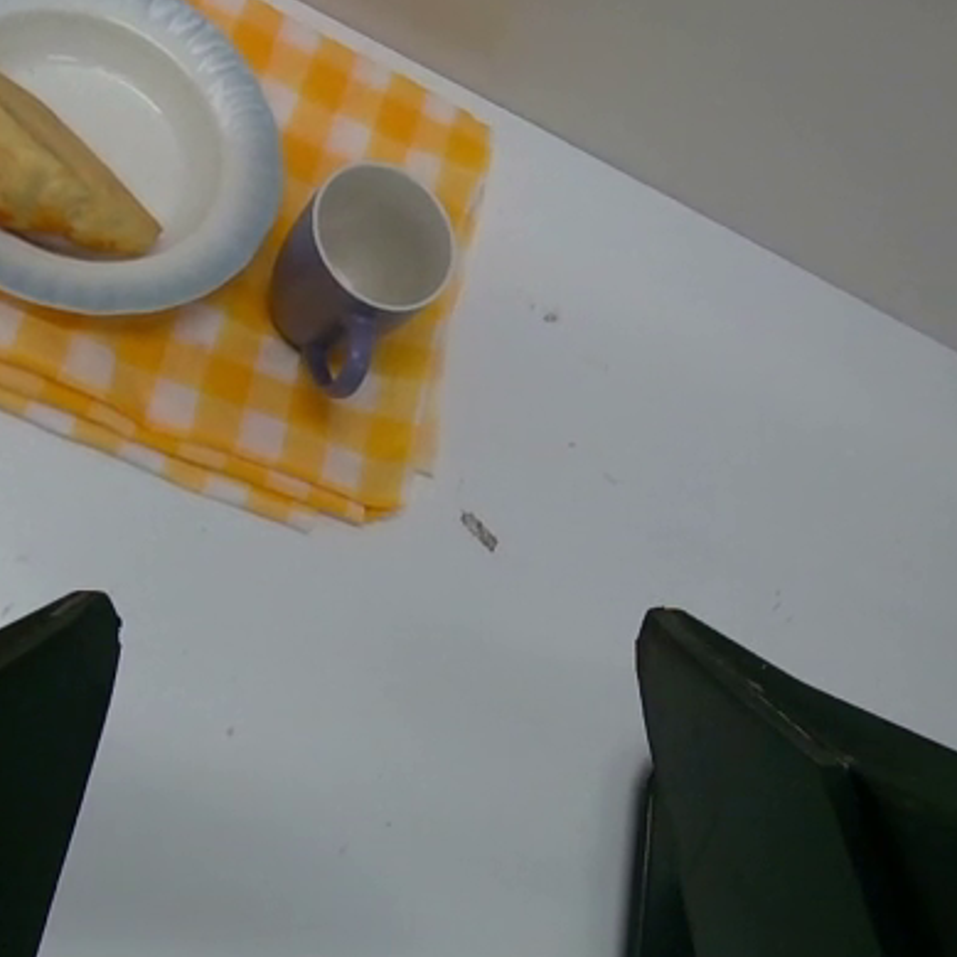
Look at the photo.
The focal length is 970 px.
Input: Someone directly behind the camera, looking where it looks, wants to face the white plate at [129, 65]. Should they turn left or right?
Output: left
Input: To push the yellow checked placemat at [190, 392] off the farther of the photo's left and right edges, which side of it do I poke, right or left?
Output: left
